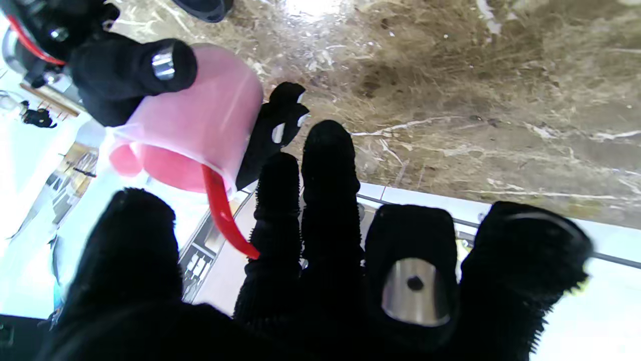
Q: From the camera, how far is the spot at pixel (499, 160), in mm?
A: 325 mm.
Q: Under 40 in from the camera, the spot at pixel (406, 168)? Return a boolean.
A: True
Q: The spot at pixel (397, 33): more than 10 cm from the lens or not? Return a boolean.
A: True
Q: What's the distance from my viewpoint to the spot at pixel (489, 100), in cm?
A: 24.9 cm.
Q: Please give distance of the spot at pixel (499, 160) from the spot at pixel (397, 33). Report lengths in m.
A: 0.203 m.
